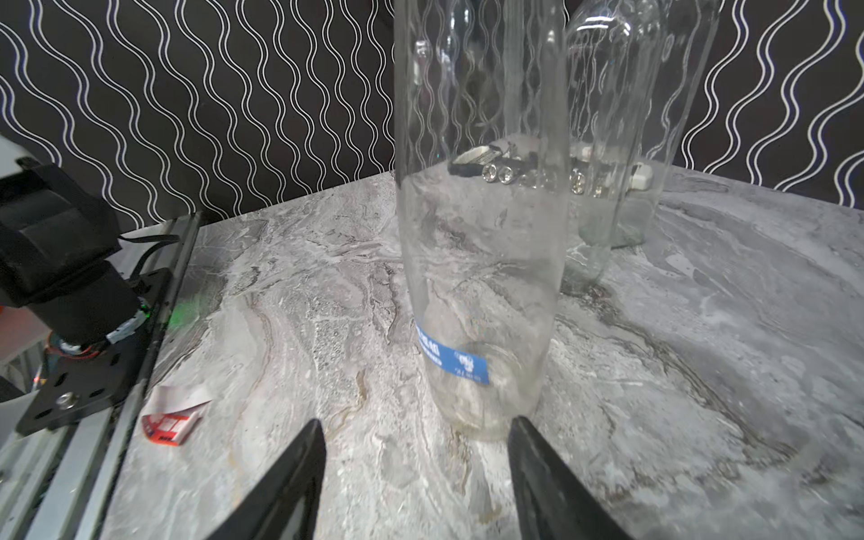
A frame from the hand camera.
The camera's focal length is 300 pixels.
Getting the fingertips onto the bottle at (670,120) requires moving 215 millimetres right, 75 millimetres up and 223 millimetres forward.
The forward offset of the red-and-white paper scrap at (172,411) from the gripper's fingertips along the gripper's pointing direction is 92 millimetres.
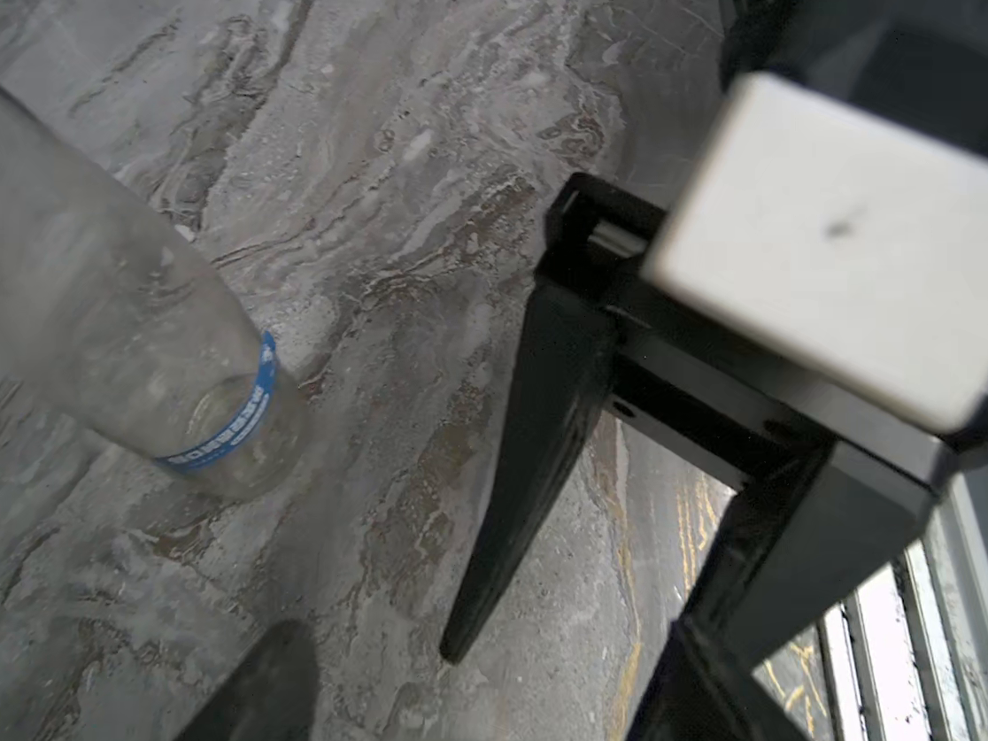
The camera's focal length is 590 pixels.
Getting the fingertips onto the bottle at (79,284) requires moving 131 millimetres left, 13 millimetres up and 110 millimetres forward.
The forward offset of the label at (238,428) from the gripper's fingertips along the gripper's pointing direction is 157 millimetres.
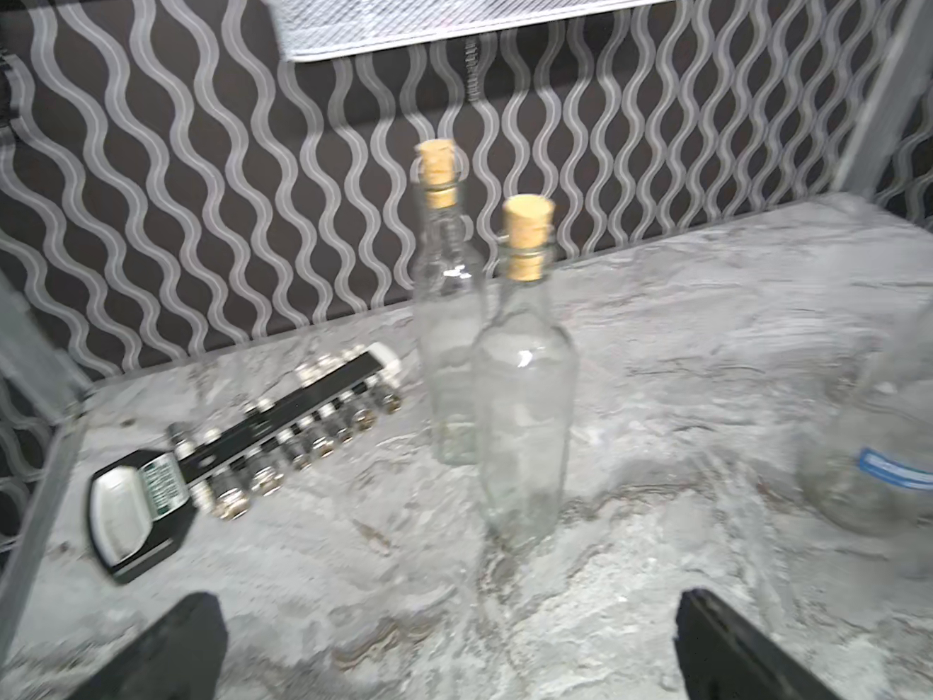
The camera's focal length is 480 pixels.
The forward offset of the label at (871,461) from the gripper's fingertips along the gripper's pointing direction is 206 millimetres.
